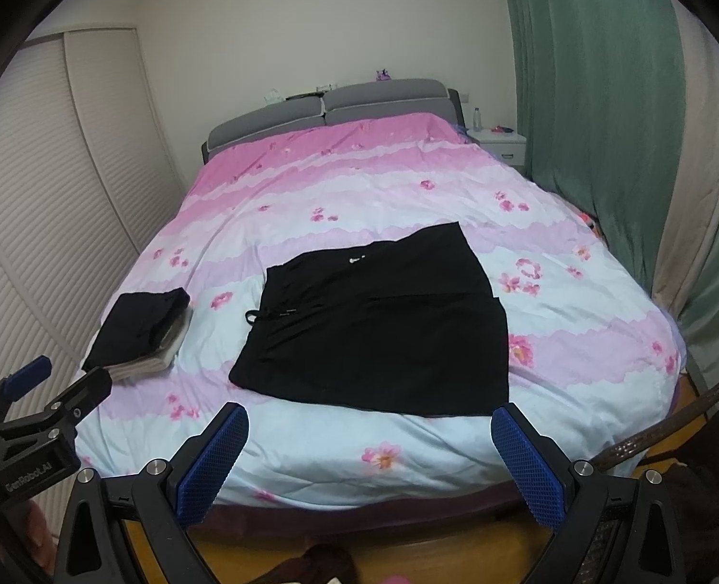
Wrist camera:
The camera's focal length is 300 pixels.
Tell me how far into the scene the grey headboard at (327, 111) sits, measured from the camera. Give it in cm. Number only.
175.7
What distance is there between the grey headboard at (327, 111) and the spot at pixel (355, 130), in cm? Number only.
49.1
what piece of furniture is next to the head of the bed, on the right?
a white nightstand
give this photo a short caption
gripper facing laundry on a bed
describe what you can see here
a bedroom with a big bed covered in a pink, white and lavender floral bedspread. a black piece of fabric is spread out on the bed, with a small folded stack to its left, and gripper jaws with blue pads show in the foreground. there are pale closet doors on the left and green curtains on the right.
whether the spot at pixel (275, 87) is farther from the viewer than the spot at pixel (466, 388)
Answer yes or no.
yes
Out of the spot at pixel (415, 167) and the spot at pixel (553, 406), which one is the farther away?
spot at pixel (415, 167)
